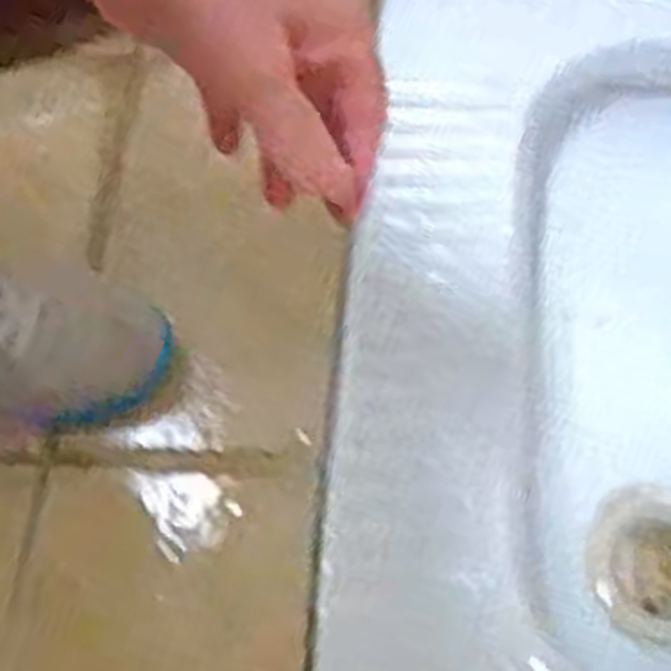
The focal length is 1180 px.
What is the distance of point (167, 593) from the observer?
2.323 feet

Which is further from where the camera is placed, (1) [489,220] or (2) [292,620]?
(1) [489,220]

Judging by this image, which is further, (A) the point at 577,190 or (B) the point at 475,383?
(A) the point at 577,190

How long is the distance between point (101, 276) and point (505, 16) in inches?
13.01

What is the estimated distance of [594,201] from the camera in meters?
0.825

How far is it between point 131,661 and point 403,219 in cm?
30.5

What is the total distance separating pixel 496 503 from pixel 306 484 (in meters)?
0.114

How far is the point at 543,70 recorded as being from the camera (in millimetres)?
804

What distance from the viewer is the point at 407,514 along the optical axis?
0.708m

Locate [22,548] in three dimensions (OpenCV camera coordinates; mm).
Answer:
(-178, 120, 733)

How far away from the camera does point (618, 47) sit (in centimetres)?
80.8

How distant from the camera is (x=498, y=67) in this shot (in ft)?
2.636

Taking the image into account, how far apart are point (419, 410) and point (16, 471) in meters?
0.240

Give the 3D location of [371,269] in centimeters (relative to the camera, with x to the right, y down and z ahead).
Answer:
(2.3, -4.2, 75.4)

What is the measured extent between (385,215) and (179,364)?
159mm

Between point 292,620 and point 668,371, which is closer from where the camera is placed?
point 292,620

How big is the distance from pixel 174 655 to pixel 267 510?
0.090 meters

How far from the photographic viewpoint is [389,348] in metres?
0.741

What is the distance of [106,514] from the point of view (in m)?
0.727

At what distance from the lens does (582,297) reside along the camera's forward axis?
816 millimetres

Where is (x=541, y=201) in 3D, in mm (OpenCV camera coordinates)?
(142, -92, 806)
